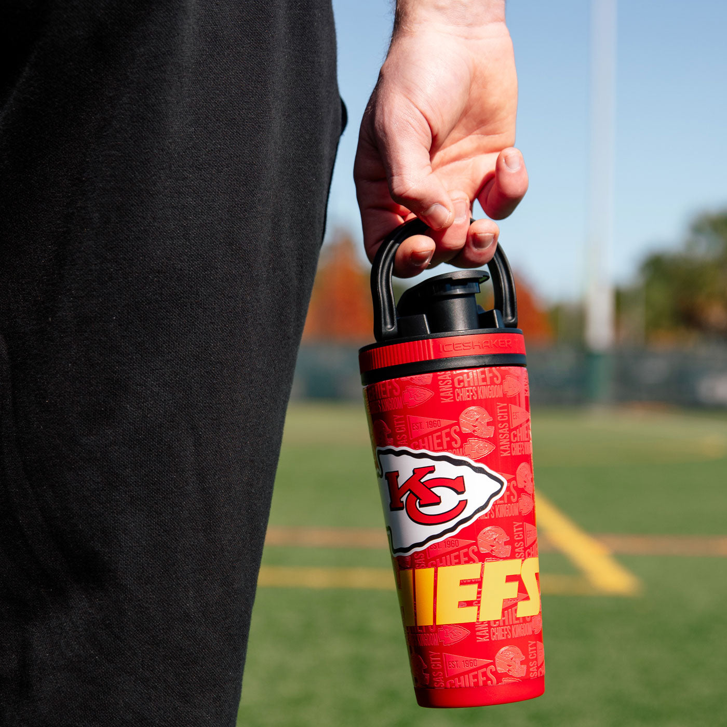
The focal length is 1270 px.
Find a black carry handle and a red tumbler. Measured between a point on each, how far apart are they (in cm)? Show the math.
Black carry handle: pixel (387, 290), depth ~ 70.9 cm
Red tumbler: pixel (457, 481), depth ~ 67.2 cm
Difference in the image plane ~ 10.9 cm
Depth difference = 70.9 - 67.2 = 3.7 cm
Straight-line distance = sqrt(difference in the image plane**2 + depth difference**2) = sqrt(10.9**2 + 3.7**2) = 11.5 cm
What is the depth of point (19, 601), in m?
0.59
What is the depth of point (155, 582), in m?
0.59
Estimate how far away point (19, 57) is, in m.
0.59
